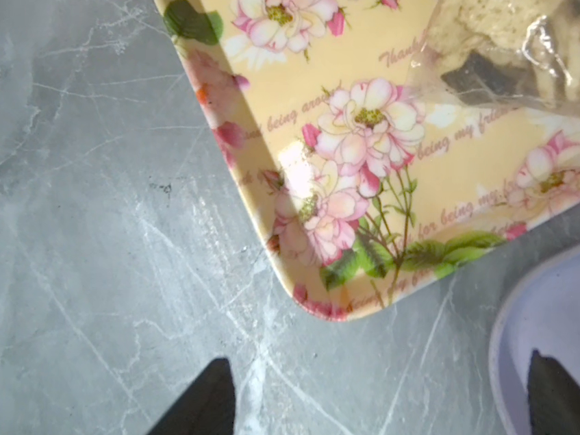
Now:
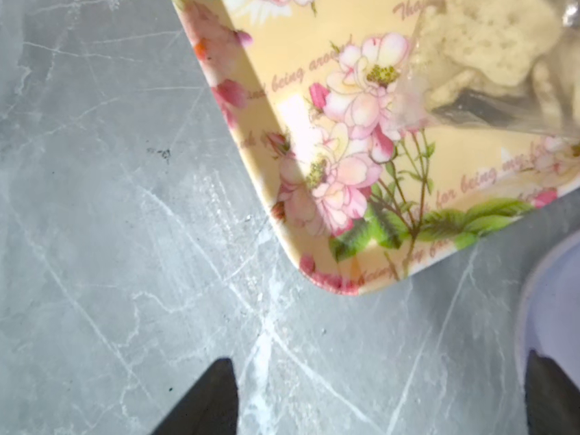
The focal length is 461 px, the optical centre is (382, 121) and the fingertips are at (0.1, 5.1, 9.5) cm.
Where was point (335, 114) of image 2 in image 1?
[326, 153]
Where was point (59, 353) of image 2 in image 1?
[62, 380]
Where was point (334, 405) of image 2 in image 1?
[324, 425]
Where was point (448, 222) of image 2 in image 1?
[429, 253]
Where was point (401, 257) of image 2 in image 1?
[386, 285]
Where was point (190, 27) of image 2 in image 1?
[192, 73]
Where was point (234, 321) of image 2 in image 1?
[230, 346]
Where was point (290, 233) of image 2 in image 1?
[284, 264]
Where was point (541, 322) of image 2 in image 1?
[516, 344]
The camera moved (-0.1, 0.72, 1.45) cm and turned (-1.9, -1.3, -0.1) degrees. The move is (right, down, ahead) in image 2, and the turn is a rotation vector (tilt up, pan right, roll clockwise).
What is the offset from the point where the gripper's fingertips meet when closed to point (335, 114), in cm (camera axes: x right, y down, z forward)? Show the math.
In image 1: (326, 153)
Lens distortion: small, but non-square pixels can throw off triangulation
Depth by eye ≈ 15.6 cm
Right of the camera = (x - centre x) × depth / focal length = (335 - 382) × 15.6 / 461 = -1.6 cm
Down from the camera = (y - centre y) × depth / focal length = (114 - 121) × 15.6 / 461 = -0.2 cm
From the fingertips = (right, down, depth) - fingertips = (-1.6, -0.2, 15.6) - (0.1, 5.1, 9.5) = (-1.7, -5.3, 6.1) cm
Between the fingers? no
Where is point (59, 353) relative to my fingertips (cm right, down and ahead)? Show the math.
In image 1: (62, 380)
Lens distortion: small
With the camera's turn undone = (62, 380) rotated by (1.9, 1.3, 0.1) degrees = (82, 356)
Disparity in x = 82 - 59 = 23 px
Pixels from centre = 82 - 382 = -300 px
Depth = (focal length × move right - pixels from centre × move ahead) / disparity = (461 × (-0.1) - (-300) × 1.45) / 23 = (-46.1 - (-435)) / 23 = 388.9 / 23 = 16.9 cm
Right of the camera ≈ -11.9 cm
Down from the camera ≈ 8.0 cm
From the fingertips = (right, down, depth) - fingertips = (-11.9, 8.0, 16.9) - (0.1, 5.1, 9.5) = (-12.0, 2.9, 7.4) cm
Between the fingers? no
